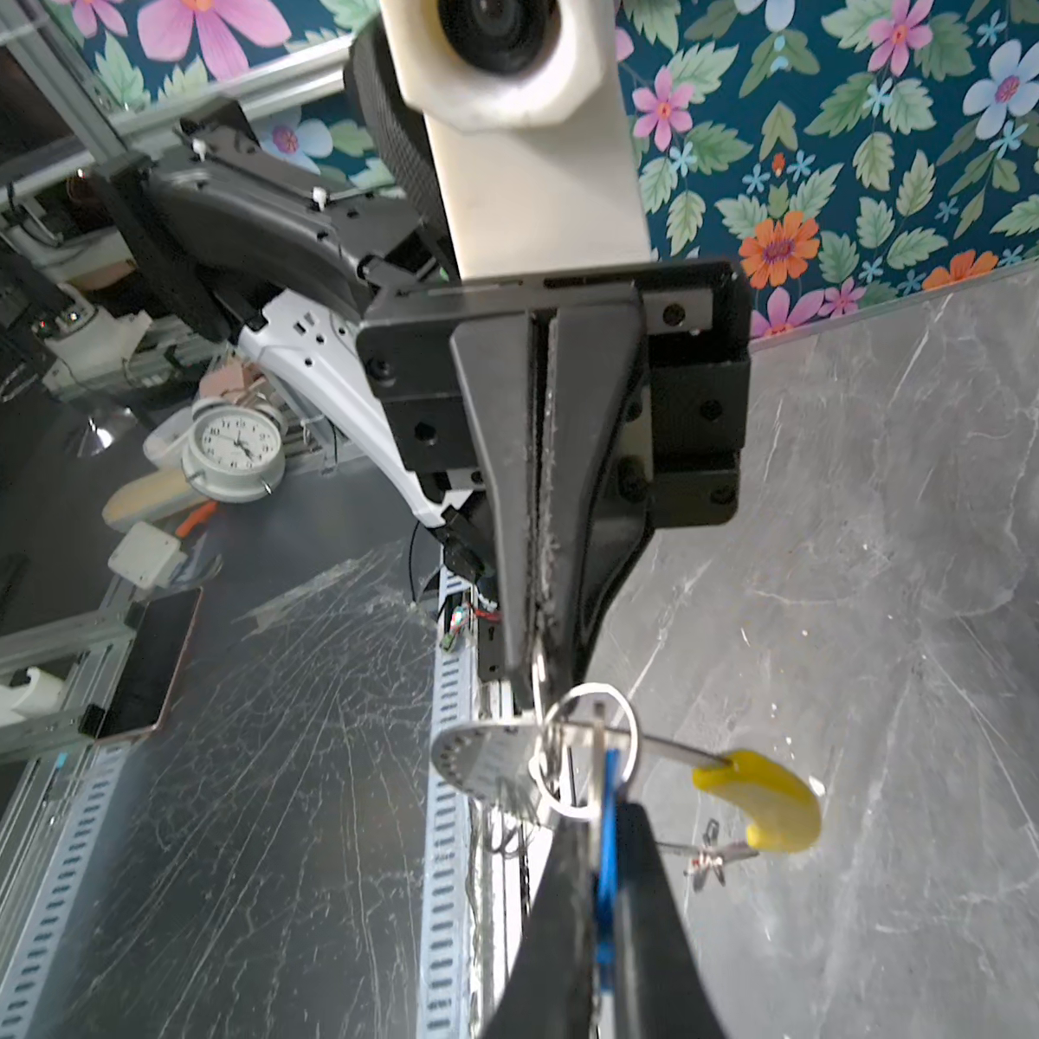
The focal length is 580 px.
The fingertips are 39.6 cm off the work surface.
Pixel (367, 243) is 38.0 cm above the work surface.
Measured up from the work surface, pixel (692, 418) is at 38.0 cm.
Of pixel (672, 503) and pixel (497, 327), pixel (497, 327) is higher.
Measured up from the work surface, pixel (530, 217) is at 43.4 cm.
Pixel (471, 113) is 46.4 cm above the work surface.
